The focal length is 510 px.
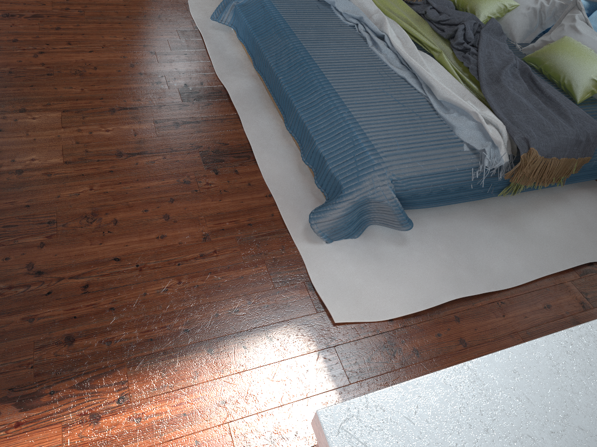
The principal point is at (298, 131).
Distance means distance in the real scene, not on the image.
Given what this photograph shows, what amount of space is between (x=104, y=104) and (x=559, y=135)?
7.14 ft

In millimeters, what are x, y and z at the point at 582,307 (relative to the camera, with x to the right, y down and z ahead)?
(1159, 720, 2075)

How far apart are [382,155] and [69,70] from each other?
5.73 ft

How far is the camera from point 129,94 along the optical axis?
8.73 feet

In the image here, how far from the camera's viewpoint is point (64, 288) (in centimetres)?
173

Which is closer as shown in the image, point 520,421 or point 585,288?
point 520,421

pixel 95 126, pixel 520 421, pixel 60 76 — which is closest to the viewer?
pixel 520 421

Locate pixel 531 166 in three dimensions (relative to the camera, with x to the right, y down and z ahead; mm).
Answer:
(1026, 154, 2241)

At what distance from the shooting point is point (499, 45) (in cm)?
288

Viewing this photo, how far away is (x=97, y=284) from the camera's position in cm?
177

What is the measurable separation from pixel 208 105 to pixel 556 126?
67.3 inches

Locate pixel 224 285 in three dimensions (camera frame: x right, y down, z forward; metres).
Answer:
(-0.27, 0.56, 1.86)

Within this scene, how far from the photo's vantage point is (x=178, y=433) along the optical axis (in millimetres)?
1448

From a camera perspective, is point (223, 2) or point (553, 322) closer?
point (553, 322)

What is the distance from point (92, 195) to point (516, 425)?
1.78m

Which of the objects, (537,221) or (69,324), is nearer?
(69,324)

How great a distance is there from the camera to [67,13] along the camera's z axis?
3.22m

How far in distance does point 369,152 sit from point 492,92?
802mm

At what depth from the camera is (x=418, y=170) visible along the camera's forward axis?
2142mm

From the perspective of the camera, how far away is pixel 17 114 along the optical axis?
2.39m

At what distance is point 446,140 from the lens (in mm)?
2311

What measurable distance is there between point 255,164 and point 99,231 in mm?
757

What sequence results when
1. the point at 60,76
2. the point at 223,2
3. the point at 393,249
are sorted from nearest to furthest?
the point at 393,249 → the point at 60,76 → the point at 223,2
